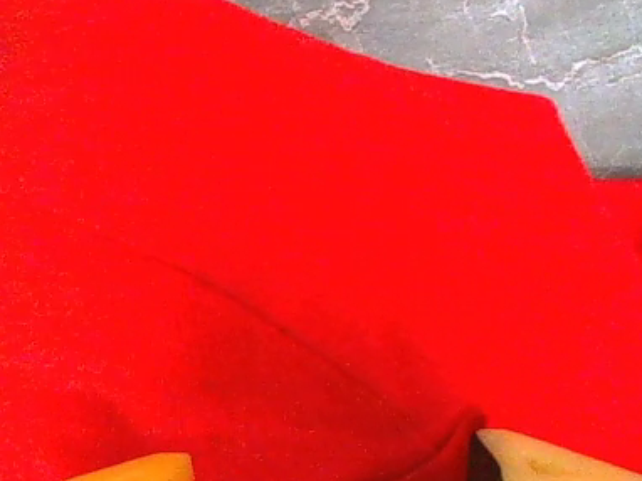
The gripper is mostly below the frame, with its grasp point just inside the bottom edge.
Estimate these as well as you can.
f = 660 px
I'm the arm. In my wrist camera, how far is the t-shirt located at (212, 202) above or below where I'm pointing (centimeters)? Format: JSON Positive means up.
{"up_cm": 2.6}

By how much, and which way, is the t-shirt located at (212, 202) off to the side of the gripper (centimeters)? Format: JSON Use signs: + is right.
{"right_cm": -2.0}

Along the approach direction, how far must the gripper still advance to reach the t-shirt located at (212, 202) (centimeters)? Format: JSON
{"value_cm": 3.1}

